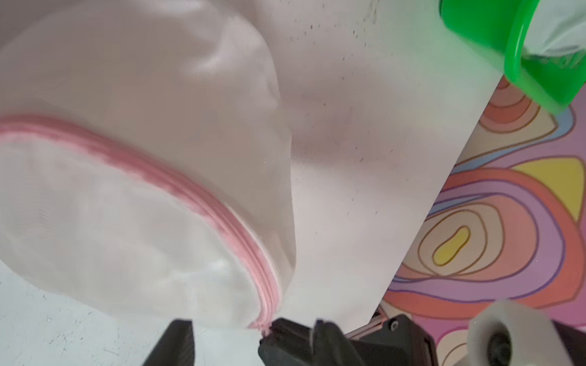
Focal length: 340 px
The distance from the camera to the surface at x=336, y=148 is 14.8 inches.
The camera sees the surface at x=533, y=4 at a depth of 11.5 inches.
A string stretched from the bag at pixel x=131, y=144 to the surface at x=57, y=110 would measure 1.1 inches.
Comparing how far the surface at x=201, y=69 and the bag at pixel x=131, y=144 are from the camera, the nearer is the bag at pixel x=131, y=144.
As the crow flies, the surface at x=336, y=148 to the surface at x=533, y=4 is 7.8 inches.
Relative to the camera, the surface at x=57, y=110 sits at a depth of 4.3 inches.
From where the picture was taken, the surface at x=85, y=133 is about 4.3 inches away.
